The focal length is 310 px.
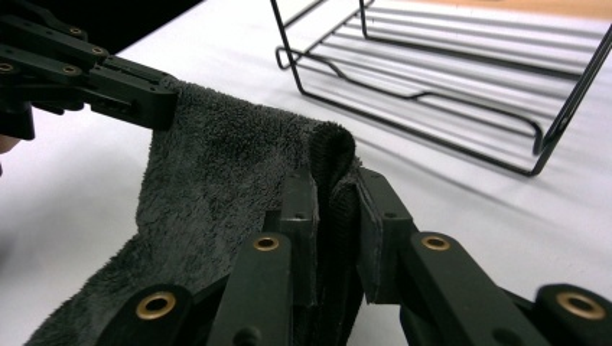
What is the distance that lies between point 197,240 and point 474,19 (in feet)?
1.084

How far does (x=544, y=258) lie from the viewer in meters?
0.159

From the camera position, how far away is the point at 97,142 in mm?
331

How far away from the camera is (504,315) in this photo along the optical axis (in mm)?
50

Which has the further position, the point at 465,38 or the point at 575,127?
the point at 465,38

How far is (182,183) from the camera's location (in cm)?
16.5

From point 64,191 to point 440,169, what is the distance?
32.5 centimetres

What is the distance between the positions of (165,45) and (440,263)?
1.651 feet

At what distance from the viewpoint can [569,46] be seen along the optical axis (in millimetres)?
254

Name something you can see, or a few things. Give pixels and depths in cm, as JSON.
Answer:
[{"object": "hump", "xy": [328, 153], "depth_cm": 9.2}]

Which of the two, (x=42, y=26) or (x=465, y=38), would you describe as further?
(x=465, y=38)

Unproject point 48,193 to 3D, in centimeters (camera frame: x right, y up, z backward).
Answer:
(-24.1, -2.0, -29.2)

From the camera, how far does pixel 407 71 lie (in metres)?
0.284

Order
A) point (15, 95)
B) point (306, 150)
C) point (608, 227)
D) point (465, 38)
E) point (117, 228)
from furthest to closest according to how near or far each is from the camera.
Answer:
point (465, 38)
point (117, 228)
point (608, 227)
point (15, 95)
point (306, 150)

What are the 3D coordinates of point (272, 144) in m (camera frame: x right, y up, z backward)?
(-0.012, 0.010, -0.116)

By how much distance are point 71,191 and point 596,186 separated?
1.301 feet

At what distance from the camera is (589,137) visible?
19.7 cm

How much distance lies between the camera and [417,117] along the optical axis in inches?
9.60
